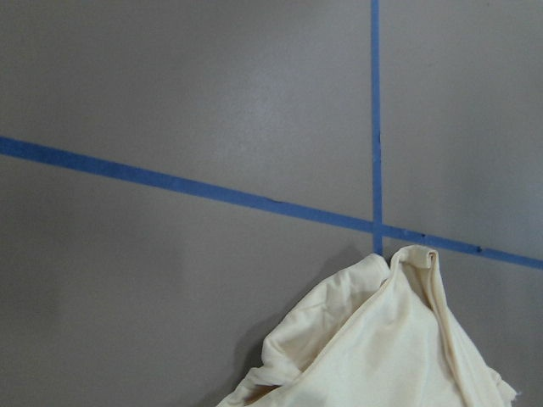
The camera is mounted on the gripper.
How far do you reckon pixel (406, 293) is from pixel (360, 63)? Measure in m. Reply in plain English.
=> Pixel (360, 63) lies at a distance from pixel (406, 293) of about 0.202 m.
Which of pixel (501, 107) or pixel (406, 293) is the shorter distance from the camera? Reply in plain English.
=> From the camera's viewpoint, the closer of pixel (501, 107) and pixel (406, 293) is pixel (406, 293).
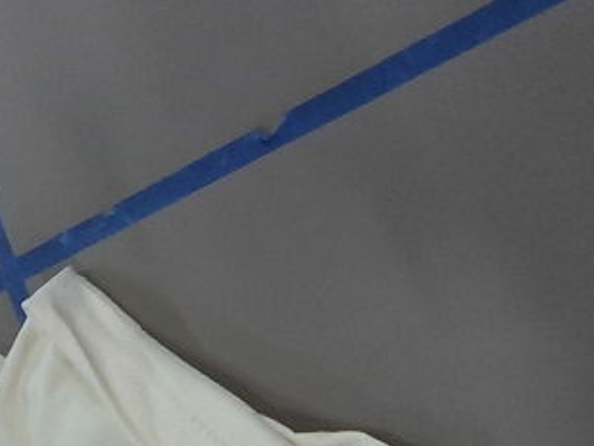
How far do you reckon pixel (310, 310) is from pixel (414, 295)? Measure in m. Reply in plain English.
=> Pixel (414, 295) lies at a distance from pixel (310, 310) of about 0.037 m.
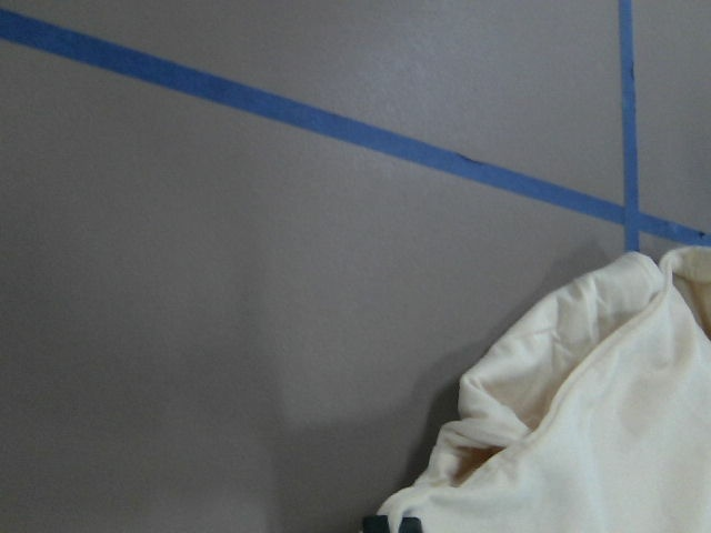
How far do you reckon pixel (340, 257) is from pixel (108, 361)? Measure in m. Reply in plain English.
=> Pixel (108, 361) lies at a distance from pixel (340, 257) of about 0.084 m.
